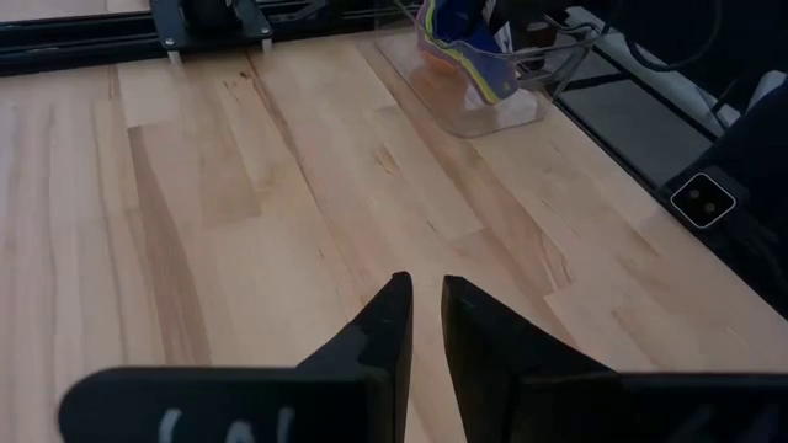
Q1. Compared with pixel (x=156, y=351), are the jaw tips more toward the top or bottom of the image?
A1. Top

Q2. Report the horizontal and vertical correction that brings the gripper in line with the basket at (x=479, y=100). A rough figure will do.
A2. Right 89 millimeters, up 33 millimeters

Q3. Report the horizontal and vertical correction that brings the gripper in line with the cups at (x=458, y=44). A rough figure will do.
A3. Right 57 millimeters, up 93 millimeters

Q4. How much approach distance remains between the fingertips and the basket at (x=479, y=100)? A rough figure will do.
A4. 413 millimeters

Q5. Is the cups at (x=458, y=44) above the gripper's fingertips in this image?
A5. Yes

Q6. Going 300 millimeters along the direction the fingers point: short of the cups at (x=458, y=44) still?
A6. Yes

